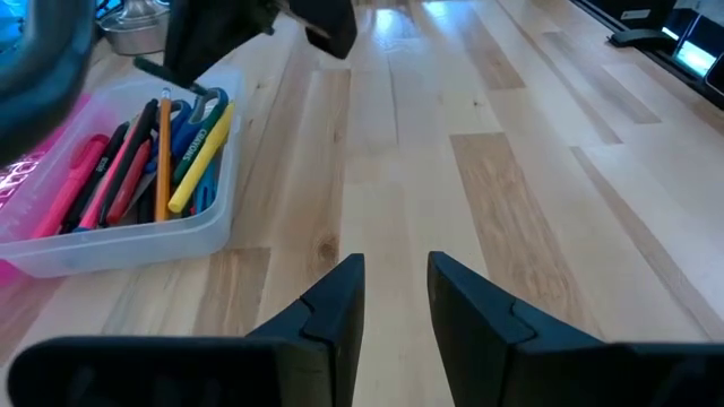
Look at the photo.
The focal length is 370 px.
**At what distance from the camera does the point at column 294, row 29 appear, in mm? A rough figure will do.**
523mm

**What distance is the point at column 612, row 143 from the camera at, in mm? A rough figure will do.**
287mm

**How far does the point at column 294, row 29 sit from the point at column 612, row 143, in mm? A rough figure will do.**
430mm

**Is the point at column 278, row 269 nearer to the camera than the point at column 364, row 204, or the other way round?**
The point at column 278, row 269

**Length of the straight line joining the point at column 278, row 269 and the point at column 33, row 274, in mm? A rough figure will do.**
144mm

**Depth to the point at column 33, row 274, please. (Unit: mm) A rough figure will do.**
214mm

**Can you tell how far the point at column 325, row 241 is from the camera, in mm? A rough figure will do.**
236mm

